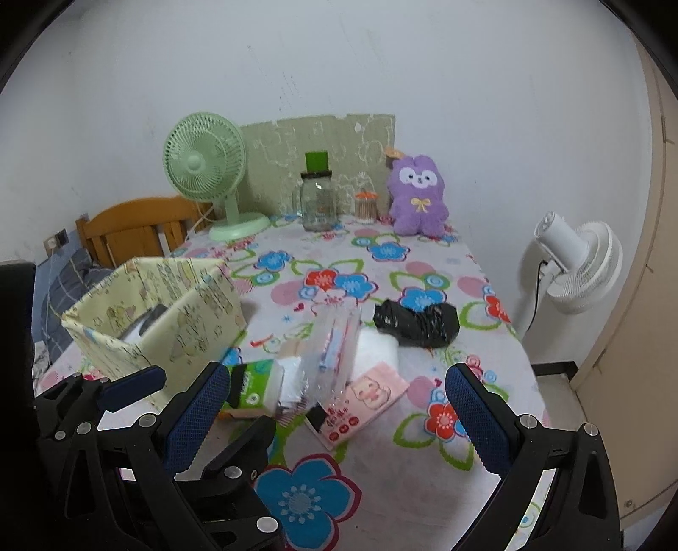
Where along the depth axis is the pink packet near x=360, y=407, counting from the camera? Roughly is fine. about 21 cm
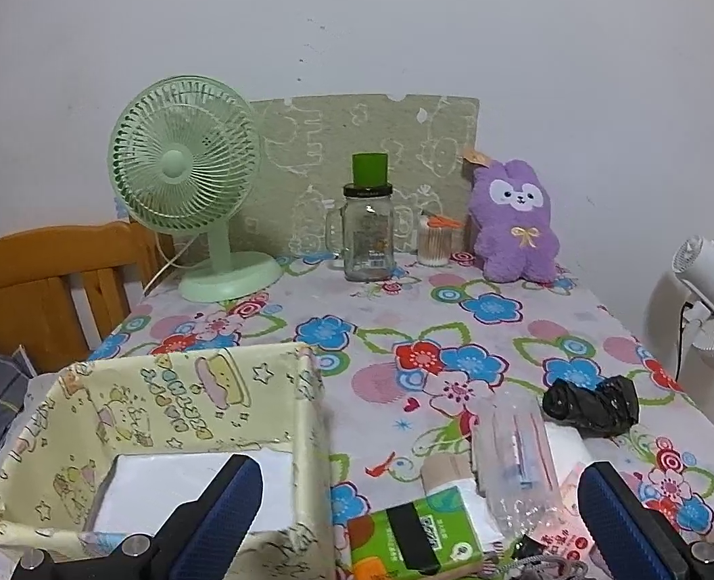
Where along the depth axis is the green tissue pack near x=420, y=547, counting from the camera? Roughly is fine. about 19 cm
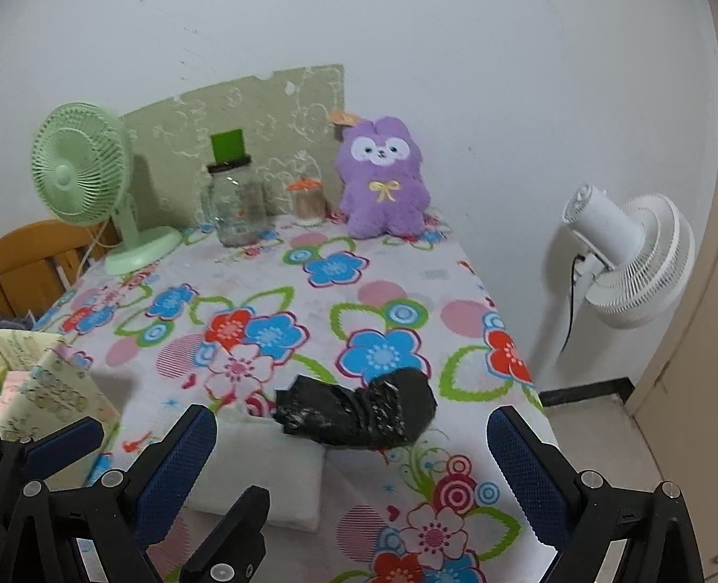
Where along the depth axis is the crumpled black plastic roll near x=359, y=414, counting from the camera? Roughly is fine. about 19 cm
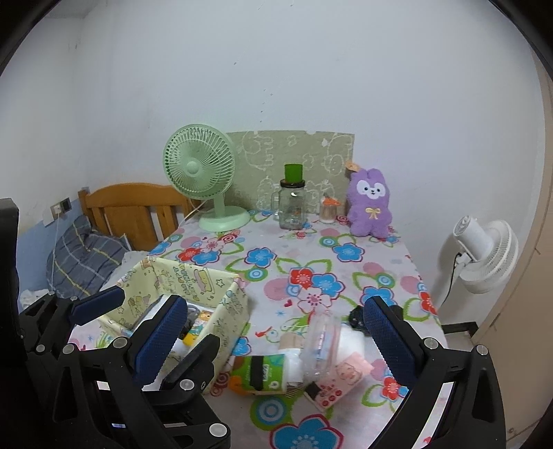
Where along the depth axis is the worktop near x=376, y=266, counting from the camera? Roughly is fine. about 46 cm
